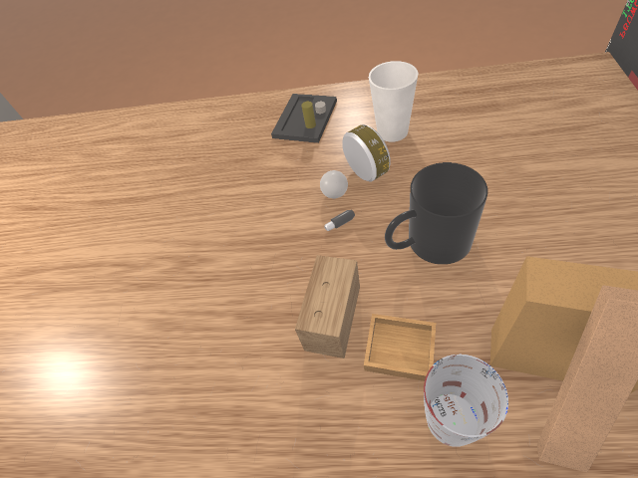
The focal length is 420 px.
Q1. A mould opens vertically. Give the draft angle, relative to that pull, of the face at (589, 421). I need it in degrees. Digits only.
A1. 24

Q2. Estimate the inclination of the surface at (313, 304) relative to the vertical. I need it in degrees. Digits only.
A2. 90

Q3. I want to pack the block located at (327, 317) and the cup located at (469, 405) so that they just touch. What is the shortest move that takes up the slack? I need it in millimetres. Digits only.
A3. 102

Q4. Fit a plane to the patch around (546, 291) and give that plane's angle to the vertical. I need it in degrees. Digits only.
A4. 90

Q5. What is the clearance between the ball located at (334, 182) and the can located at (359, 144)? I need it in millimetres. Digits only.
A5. 28

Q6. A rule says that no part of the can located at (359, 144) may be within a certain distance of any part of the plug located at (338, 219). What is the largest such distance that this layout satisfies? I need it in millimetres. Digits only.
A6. 60

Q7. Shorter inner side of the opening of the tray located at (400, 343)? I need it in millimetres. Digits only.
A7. 57

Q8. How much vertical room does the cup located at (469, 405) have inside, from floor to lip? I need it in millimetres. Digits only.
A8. 96

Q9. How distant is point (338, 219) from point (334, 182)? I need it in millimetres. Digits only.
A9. 58

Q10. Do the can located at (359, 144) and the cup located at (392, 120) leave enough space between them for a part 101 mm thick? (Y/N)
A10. N.

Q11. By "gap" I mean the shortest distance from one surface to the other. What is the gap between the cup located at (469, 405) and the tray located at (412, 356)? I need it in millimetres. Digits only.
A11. 15

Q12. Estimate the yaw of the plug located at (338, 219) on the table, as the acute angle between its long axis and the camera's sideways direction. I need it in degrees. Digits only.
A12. 31

